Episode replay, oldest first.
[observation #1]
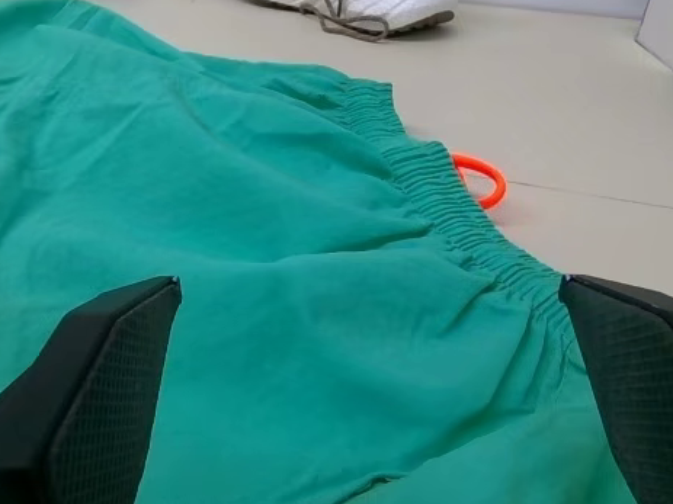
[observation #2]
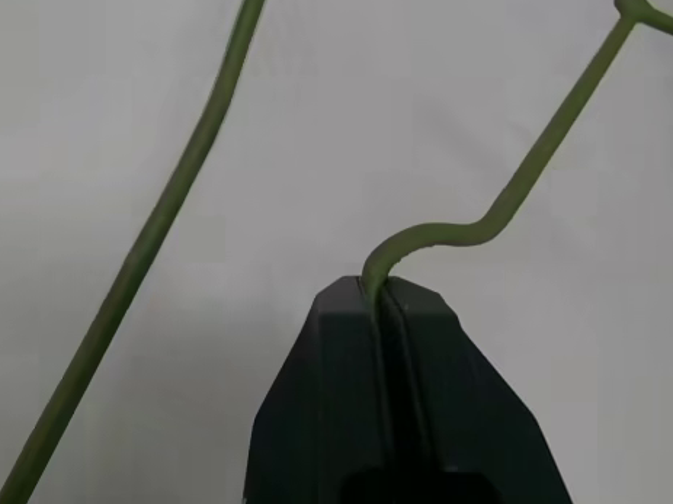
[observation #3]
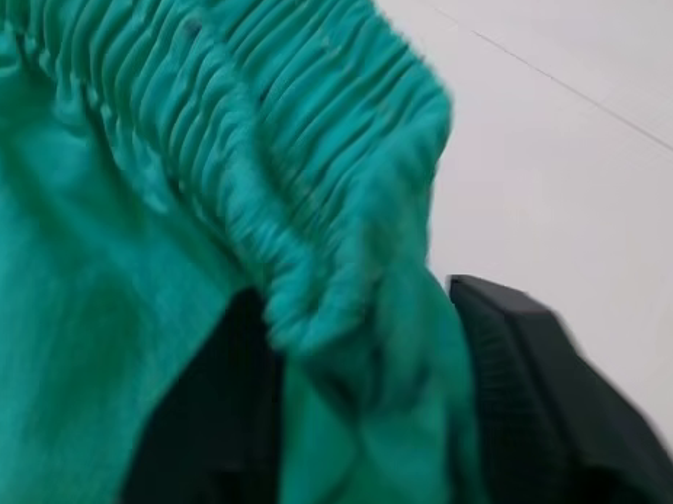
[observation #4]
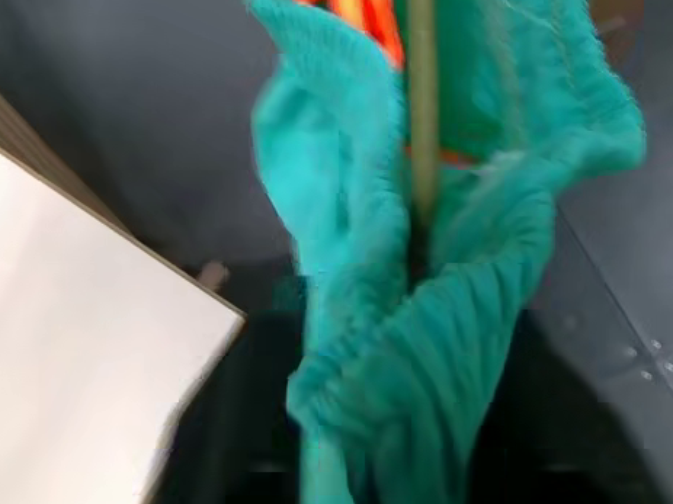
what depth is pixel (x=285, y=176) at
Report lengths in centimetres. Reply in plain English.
The z-distance from the camera to pixel (x=285, y=176) is 11.1cm.
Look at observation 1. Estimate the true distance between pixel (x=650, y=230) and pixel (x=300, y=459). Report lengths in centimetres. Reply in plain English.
Going straight from pixel (x=650, y=230) to pixel (x=300, y=459) covers 20.2cm.
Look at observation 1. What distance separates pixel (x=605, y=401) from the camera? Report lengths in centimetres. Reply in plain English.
Judging by eye, pixel (x=605, y=401) is 9.2cm from the camera.
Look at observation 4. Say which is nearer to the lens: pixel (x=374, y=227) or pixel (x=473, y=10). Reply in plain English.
Comparing how far pixel (x=374, y=227) and pixel (x=473, y=10) are from the camera, the nearer is pixel (x=374, y=227).
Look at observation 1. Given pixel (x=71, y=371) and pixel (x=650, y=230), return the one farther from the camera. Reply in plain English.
Of pixel (x=71, y=371) and pixel (x=650, y=230), the more remote from the camera is pixel (x=650, y=230).
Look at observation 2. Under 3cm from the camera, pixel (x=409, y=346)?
No
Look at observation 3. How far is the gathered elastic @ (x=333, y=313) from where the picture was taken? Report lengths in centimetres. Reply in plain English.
Measured from the camera, the gathered elastic @ (x=333, y=313) is 6.9cm away.
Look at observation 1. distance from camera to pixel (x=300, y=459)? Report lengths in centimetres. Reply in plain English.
The camera sees pixel (x=300, y=459) at a depth of 15.1cm.
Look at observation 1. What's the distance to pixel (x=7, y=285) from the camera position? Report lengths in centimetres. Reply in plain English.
In camera coordinates, pixel (x=7, y=285) has a depth of 19.9cm.
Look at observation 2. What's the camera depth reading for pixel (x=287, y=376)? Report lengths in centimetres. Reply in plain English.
Pixel (x=287, y=376) has a depth from the camera of 7.0cm.
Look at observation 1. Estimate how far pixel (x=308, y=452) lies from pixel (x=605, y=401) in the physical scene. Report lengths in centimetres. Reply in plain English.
Pixel (x=605, y=401) and pixel (x=308, y=452) sit about 8.4cm from each other.
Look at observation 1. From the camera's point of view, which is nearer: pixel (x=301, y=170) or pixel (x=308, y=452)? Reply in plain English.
Comparing how far pixel (x=301, y=170) and pixel (x=308, y=452) are from the camera, the nearer is pixel (x=308, y=452).
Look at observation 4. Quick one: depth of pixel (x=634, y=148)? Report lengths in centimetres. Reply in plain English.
Pixel (x=634, y=148) is at a depth of 7.8cm.
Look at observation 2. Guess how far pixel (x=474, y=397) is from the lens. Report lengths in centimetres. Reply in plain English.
Pixel (x=474, y=397) has a depth from the camera of 6.7cm.
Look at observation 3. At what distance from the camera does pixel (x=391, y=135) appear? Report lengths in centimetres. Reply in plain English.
From the lens, pixel (x=391, y=135) is about 7.7cm away.
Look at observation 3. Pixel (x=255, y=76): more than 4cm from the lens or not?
Yes
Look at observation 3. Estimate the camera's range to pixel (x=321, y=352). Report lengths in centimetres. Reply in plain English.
The range from the camera to pixel (x=321, y=352) is 7.0cm.
